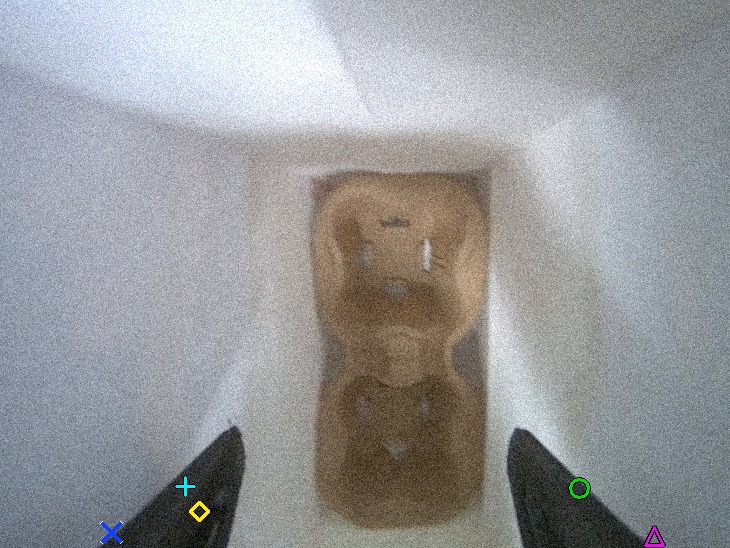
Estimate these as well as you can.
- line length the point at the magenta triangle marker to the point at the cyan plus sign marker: 12.8cm
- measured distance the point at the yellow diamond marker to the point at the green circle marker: 8.4cm
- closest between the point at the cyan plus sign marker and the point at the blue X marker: the point at the cyan plus sign marker
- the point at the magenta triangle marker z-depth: 9.5cm
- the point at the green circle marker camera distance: 7.1cm
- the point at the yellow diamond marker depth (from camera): 7.6cm
